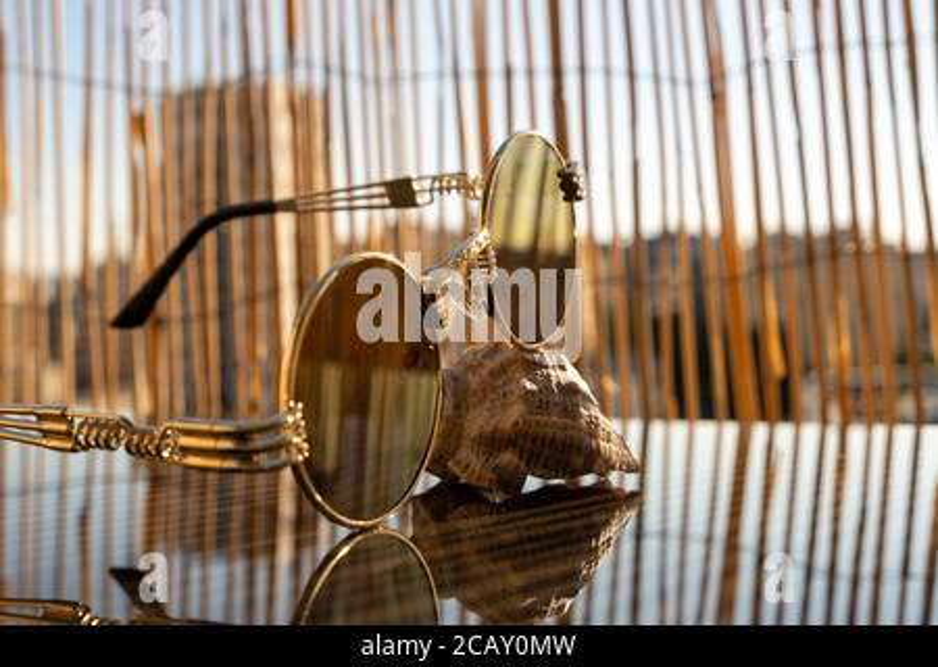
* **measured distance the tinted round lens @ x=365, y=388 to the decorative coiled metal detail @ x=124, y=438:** 4.3 cm
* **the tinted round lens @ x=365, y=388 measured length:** 4.5 cm
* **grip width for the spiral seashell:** 3.8 cm
